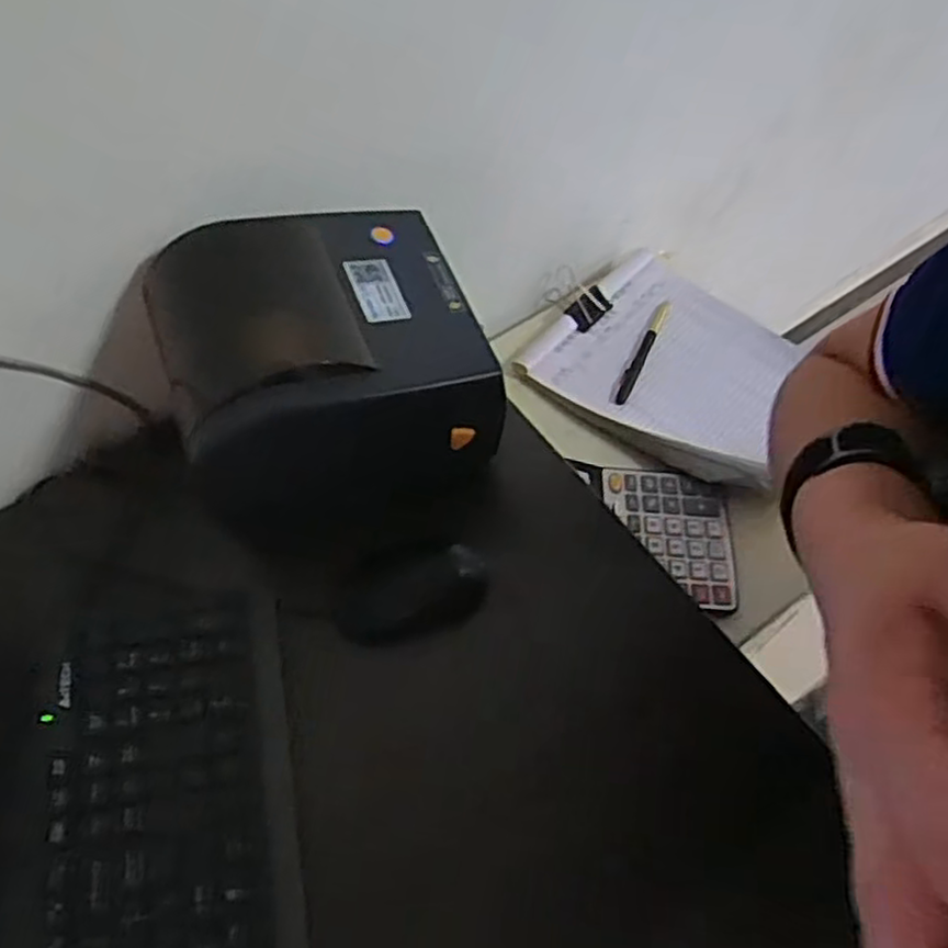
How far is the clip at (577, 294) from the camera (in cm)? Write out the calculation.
Opposite edges: (550, 272), (601, 318)
Real size across the view ≈ 7.6 cm
Size in the image = √((601 − 550)² + (318 − 272)²) = 69 px
Focal length ≈ 810 px
Depth = focal length × real size ÷ size in the image = 810 × 7.6 ÷ 69 = 89.2 cm
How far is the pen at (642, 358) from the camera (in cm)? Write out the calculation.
Opposite edges: (666, 302), (616, 405)
Real size across the view ≈ 12.1 cm
Size in the image = √((666 − 616)² + (405 − 302)²) = 114 px
Depth = focal length × real size ÷ size in the image = 810 × 12.1 ÷ 114 = 86.0 cm
